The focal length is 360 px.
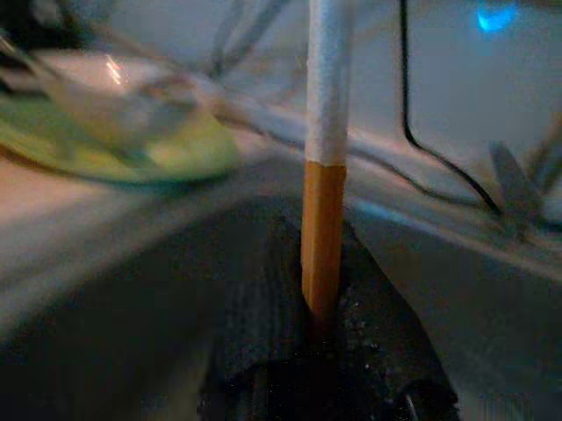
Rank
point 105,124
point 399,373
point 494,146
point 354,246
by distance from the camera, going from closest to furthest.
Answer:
1. point 399,373
2. point 354,246
3. point 105,124
4. point 494,146

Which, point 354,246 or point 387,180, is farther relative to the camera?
point 387,180

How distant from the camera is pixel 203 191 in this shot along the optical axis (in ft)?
0.95

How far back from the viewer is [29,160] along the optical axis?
0.28 meters

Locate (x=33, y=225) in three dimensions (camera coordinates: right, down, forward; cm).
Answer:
(-14.5, 1.0, 20.8)

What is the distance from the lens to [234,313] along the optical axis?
0.209 ft

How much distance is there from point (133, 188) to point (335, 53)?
0.24 metres

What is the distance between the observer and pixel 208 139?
0.35 meters

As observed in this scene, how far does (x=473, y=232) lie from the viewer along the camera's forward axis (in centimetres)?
31.7

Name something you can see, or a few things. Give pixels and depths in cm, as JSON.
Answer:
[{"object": "thin stick", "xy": [322, 159], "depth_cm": 6.6}]

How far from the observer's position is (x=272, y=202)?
1.050ft

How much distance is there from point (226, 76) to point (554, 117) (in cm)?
35.0

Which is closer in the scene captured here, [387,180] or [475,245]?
[475,245]

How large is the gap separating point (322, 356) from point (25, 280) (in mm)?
168

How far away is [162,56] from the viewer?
19.25 inches

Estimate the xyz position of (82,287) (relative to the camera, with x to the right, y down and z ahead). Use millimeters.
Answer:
(-103, 41, 185)

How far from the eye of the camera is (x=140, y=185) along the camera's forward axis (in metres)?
0.28

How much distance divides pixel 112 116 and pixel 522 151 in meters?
0.37
